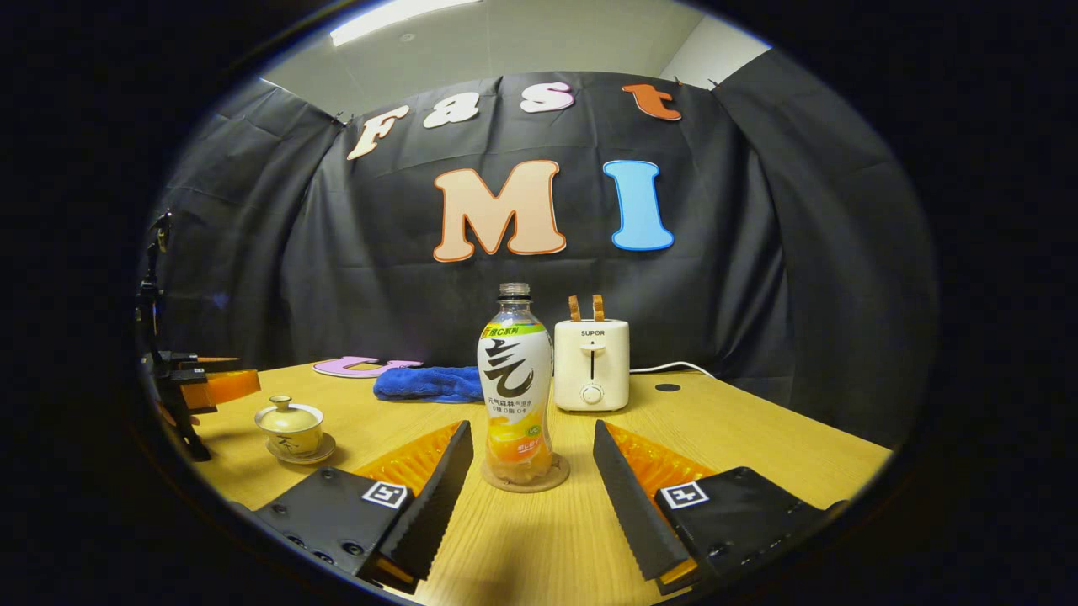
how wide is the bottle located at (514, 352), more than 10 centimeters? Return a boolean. False
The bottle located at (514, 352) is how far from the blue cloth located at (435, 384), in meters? Approx. 0.348 meters
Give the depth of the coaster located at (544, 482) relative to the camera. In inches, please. Approx. 8.8 inches
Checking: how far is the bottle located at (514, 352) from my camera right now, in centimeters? Approx. 20.0 centimeters
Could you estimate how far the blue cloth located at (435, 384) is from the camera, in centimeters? Approx. 47.2 centimeters
